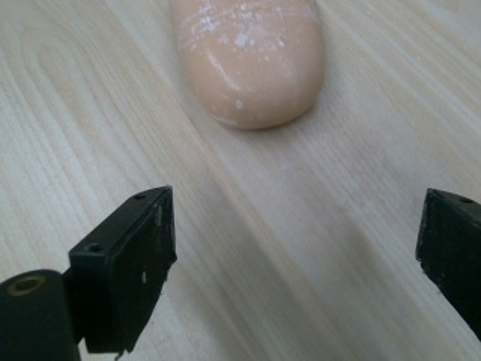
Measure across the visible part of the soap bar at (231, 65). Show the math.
Actual size ≈ 5.3 cm
Edge pixels: (182, 65), (323, 65)
Size in pixels = 323 − 182 = 141 px
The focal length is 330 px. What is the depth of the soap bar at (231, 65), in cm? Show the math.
Distance = focal length × actual size ÷ size in pixels = 330 × 5.3 ÷ 141 = 12.4 cm
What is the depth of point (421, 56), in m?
0.14
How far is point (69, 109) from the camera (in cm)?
14.0
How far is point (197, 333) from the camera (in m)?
0.12
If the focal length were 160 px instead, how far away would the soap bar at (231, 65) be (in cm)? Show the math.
Distance = focal length × actual size ÷ size in pixels = 160 × 5.3 ÷ 141 = 6.0 cm
